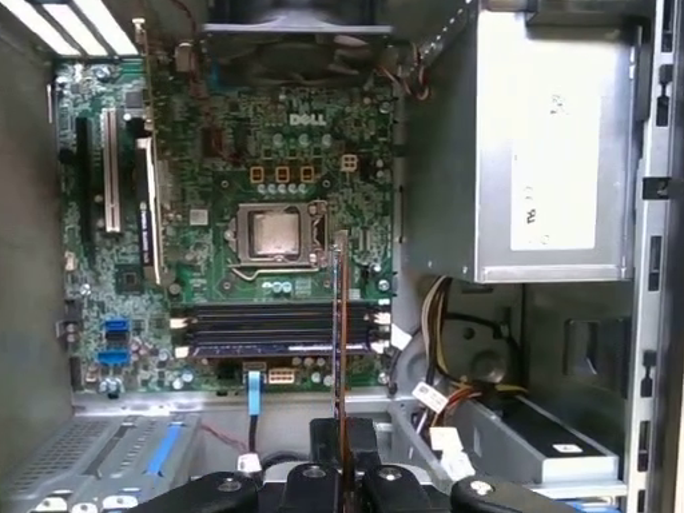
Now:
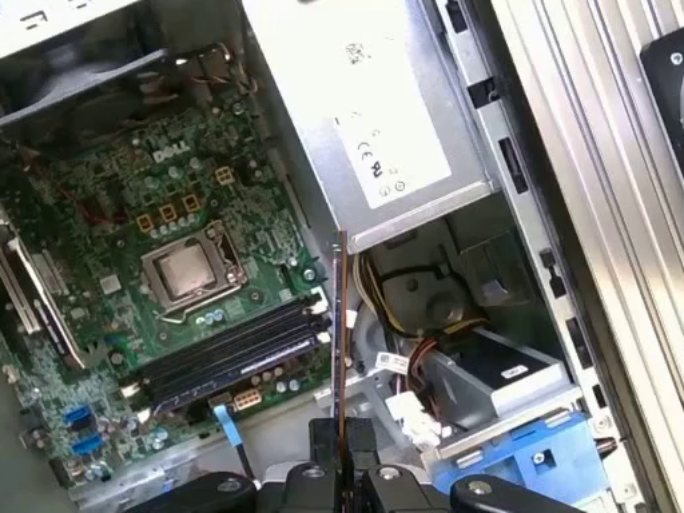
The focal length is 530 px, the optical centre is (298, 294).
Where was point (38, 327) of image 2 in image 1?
[117, 229]
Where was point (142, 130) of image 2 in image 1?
[289, 89]
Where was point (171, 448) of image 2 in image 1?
[186, 392]
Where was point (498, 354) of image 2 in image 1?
[550, 427]
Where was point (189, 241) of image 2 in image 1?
[290, 208]
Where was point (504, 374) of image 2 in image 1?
[556, 447]
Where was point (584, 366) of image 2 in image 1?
[639, 469]
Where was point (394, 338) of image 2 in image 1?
[435, 375]
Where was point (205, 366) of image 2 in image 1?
[255, 329]
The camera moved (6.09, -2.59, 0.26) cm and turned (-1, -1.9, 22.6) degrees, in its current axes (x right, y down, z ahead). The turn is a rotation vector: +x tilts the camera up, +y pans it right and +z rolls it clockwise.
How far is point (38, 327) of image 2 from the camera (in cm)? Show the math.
Same point in image 1: (117, 229)
Lens distortion: small
With the camera's turn undone = (117, 229) rotated by (1, 1.9, -22.6) degrees = (123, 291)
Disparity in x = 123 - 38 = 85 px
Pixels from centre = 123 - 298 = -175 px
Depth = (focal length · move right - pixels from centre · move ahead) / disparity = (530 · 6.09 - (-175) · 0.26) / 85 = (3227.7 - (-45.5)) / 85 = 3273.2 / 85 = 38.5 cm
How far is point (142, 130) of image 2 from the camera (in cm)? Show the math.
Same point in image 1: (289, 89)
Lens distortion: small
With the camera's turn undone = (289, 89) rotated by (1, 1.9, -22.6) degrees = (226, 95)
Disparity in x = 226 - 142 = 84 px
Pixels from centre = 226 - 298 = -72 px
Depth = (focal length · move right - pixels from centre · move ahead) / disparity = (530 · 6.09 - (-72) · 0.26) / 84 = (3227.7 - (-18.72)) / 84 = 3246.42 / 84 = 38.6 cm
